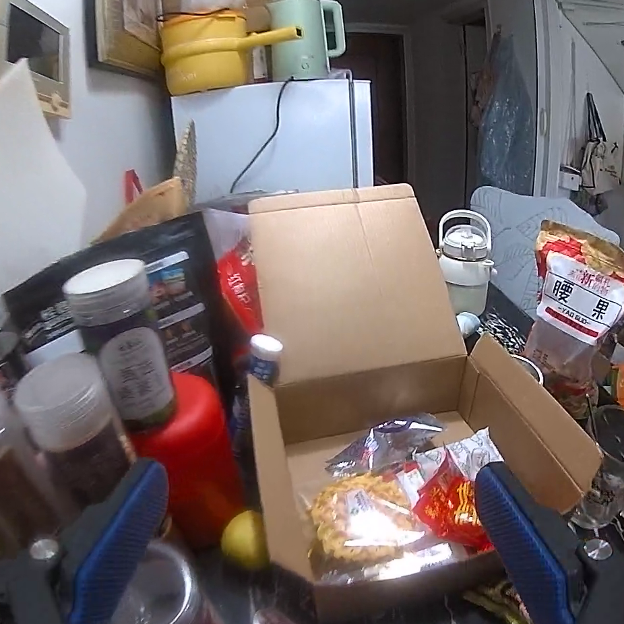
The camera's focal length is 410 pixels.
[request] If the camera wanted to lean toward the red canister, which way would it lean, left or right?
[reply] left
[request] After a left-right mirror of this image, would the red packet at pixel (447, 498) sit in the right or left half?
[reply] left
[request] To find the silvery purple packet at pixel (387, 441) in the image after spotting the lemon, should I look right or left?
[reply] right
[request] If the arm must stay on the far side of the silvery purple packet at pixel (387, 441) from the red canister, which side of the silvery purple packet at pixel (387, 441) should it be on, left or right?
[reply] right
[request] Which of the yellow waffle packet at pixel (360, 508) or the lemon does not have the other one to its right, from the camera's view?
[reply] the yellow waffle packet
